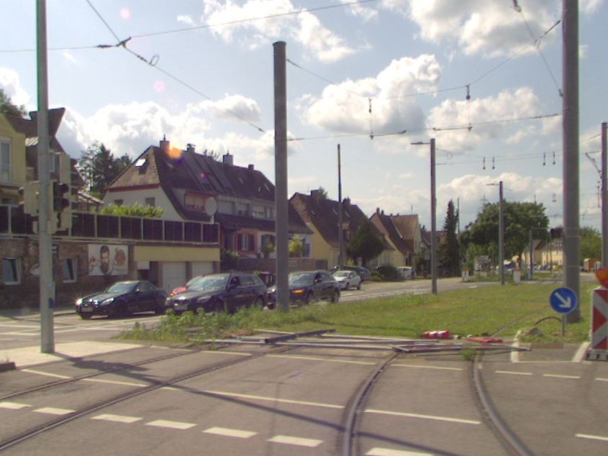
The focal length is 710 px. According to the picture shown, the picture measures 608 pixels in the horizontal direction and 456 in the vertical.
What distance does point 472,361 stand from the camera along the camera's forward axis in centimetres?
1252

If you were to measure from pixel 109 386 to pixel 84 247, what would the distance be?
25996mm

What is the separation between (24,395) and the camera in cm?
827

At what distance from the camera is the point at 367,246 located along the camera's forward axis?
263ft

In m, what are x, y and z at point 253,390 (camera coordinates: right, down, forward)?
(-0.65, 2.01, 8.93)

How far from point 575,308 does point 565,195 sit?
168 inches

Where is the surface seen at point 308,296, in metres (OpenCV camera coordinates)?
(0.12, 2.66, 28.32)

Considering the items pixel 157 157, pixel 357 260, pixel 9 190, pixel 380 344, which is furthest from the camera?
pixel 357 260

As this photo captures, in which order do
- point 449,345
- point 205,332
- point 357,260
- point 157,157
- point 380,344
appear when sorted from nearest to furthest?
point 449,345, point 380,344, point 205,332, point 157,157, point 357,260

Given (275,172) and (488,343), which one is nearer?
(488,343)

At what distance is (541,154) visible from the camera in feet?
128

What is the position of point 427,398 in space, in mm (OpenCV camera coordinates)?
(1499, 2009, 8740)

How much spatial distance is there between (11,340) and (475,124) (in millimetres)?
13815

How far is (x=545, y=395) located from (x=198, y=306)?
1426cm

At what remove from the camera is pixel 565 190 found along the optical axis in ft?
65.1

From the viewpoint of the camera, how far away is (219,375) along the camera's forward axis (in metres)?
10.3

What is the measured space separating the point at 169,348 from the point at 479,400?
7.06m

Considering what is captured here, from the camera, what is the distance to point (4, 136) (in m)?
35.5

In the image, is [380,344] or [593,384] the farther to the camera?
[380,344]

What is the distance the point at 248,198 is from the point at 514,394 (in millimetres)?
53029

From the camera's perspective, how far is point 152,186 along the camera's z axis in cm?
5261

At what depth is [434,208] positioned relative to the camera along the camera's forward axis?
4138 cm

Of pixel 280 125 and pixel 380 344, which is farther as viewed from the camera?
pixel 280 125
